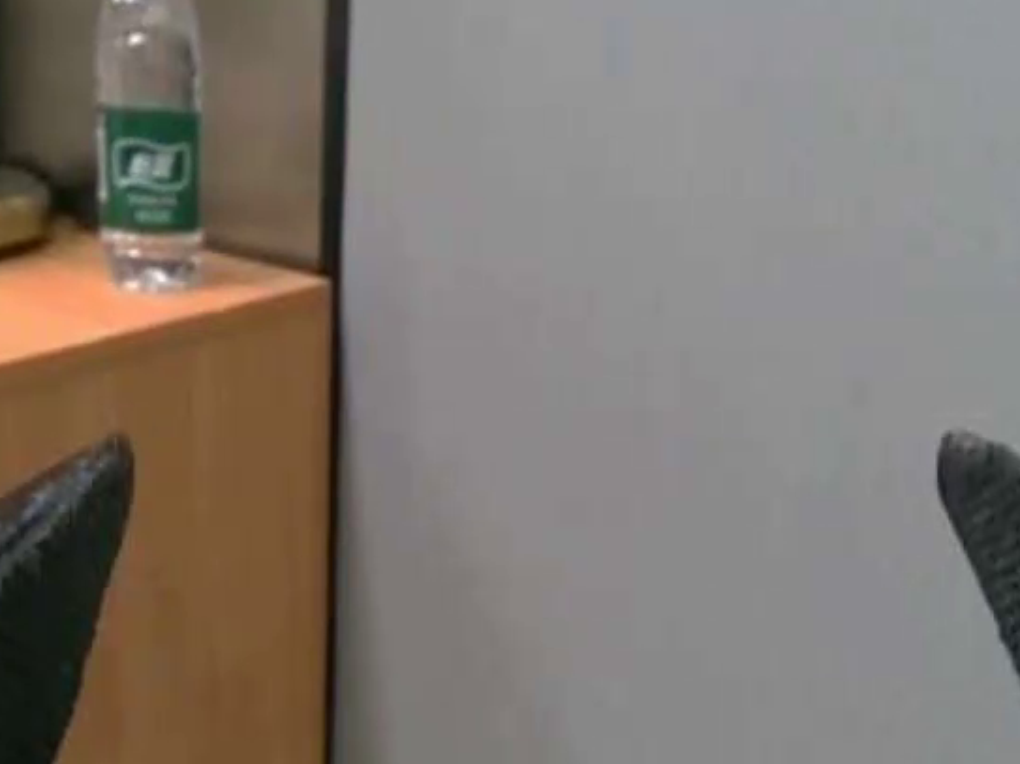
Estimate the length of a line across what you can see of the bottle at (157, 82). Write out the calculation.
Actual size ~ 6.0 cm
Opposite edges: (96, 83), (199, 82)
Size in the image = sqrt((199 - 96)**2 + (83 - 82)**2) = 103 px
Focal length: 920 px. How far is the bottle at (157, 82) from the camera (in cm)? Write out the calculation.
Depth = focal length * actual size / size in the image = 920 * 6.0 / 103 = 53.6 cm
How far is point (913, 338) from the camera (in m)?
0.44
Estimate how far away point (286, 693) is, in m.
0.66
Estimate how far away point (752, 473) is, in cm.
49.3
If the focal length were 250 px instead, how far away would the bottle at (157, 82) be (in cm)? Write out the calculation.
Depth = focal length * actual size / size in the image = 250 * 6.0 / 103 = 14.6 cm
